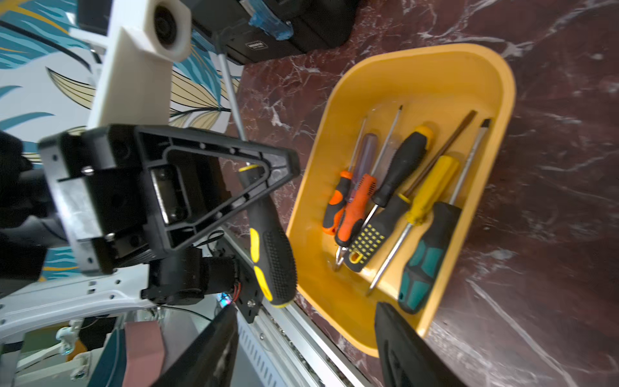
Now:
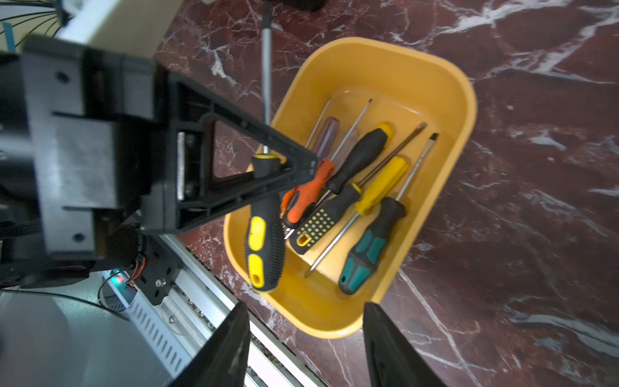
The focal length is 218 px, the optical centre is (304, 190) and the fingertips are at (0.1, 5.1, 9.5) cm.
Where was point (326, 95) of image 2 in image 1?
[361, 115]
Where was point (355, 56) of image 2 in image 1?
[376, 72]
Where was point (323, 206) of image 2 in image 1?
[371, 221]
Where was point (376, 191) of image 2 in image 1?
[425, 197]
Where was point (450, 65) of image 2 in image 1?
[473, 46]
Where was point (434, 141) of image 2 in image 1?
[487, 127]
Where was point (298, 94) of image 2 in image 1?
[331, 121]
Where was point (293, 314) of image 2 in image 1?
[350, 333]
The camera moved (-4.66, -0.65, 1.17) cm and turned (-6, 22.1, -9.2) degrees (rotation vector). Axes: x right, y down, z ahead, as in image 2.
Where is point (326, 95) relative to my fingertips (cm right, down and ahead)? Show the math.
In image 1: (361, 115)
Lens distortion: small
With the camera's turn undone = (361, 115) rotated by (6, -22.1, 9.2) degrees = (290, 95)
Shift in x = 290 - 326 = -36 px
Pixels from centre = 290 - 304 = -14 px
Depth = (focal length * move right - pixels from centre * move ahead) / shift = (218 * (-4.66) - (-14) * 1.17) / (-36) = (-1015.88 - (-16.38)) / (-36) = -999.5 / (-36) = 27.8 cm
Right of the camera ≈ 2.8 cm
Down from the camera ≈ -11.3 cm
From the fingertips = (right, down, depth) - fingertips = (2.8, -11.3, 27.8) - (0.1, 5.1, 9.5) = (2.7, -16.4, 18.3) cm
Between the fingers? no
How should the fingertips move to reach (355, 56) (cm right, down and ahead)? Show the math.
In image 1: (376, 72)
Lens distortion: small
With the camera's turn undone = (376, 72) rotated by (6, -22.1, 9.2) degrees = (311, 56)
Shift in x = 311 - 355 = -44 px
Pixels from centre = 311 - 304 = 7 px
Depth = (focal length * move right - pixels from centre * move ahead) / shift = (218 * (-4.66) - 7 * 1.17) / (-44) = (-1015.88 - 8.19) / (-44) = -1024.07 / (-44) = 23.3 cm
Right of the camera ≈ 5.5 cm
Down from the camera ≈ -13.4 cm
From the fingertips = (right, down, depth) - fingertips = (5.5, -13.4, 23.3) - (0.1, 5.1, 9.5) = (5.4, -18.5, 13.8) cm
Between the fingers? no
